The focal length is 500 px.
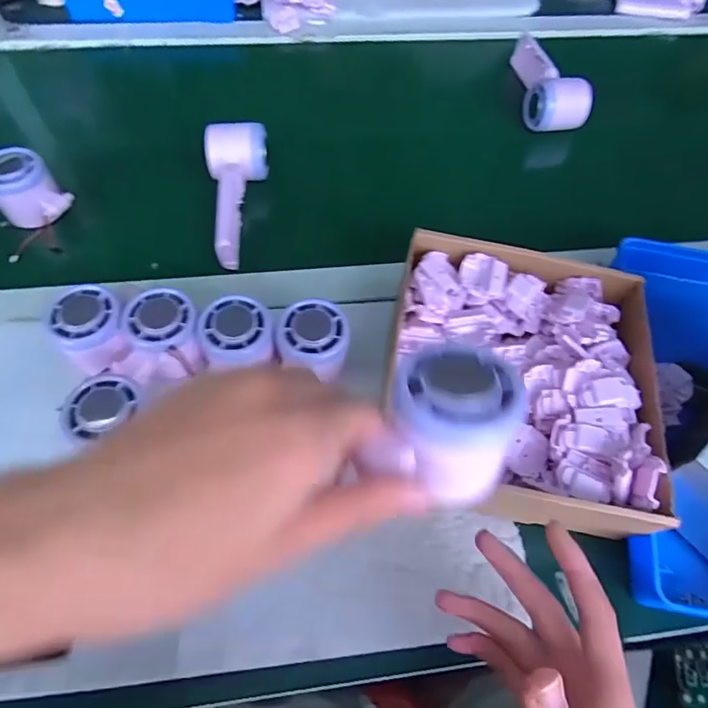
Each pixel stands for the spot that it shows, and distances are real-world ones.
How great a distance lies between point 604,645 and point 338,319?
0.848 ft

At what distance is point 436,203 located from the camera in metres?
1.440

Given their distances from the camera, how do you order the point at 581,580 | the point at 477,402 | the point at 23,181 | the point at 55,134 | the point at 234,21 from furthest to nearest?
the point at 55,134
the point at 234,21
the point at 23,181
the point at 581,580
the point at 477,402

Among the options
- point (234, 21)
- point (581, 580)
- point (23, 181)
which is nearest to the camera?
point (581, 580)

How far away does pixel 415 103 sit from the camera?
1305 mm

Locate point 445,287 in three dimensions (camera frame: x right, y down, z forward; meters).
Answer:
(0.073, -0.053, 0.404)

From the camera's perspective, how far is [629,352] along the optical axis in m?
0.404

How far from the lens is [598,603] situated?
25.2 centimetres

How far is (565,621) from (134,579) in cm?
23.3

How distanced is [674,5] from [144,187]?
883 mm

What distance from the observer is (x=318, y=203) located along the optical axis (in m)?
1.516

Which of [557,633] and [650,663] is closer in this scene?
[557,633]

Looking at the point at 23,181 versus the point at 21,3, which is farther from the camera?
the point at 21,3

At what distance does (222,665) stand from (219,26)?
743mm

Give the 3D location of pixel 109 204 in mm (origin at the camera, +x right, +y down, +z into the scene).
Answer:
(-406, -248, 835)

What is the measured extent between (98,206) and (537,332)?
744 mm

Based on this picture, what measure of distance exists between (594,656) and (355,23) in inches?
30.67

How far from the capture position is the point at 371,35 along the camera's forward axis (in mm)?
718

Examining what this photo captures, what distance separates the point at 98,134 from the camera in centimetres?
79.1

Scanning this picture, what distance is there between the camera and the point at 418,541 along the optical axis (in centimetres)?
36.6

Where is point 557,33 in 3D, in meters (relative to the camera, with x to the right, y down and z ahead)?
(0.303, -0.477, 0.750)

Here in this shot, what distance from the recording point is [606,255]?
504mm

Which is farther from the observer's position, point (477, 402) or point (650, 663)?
point (650, 663)
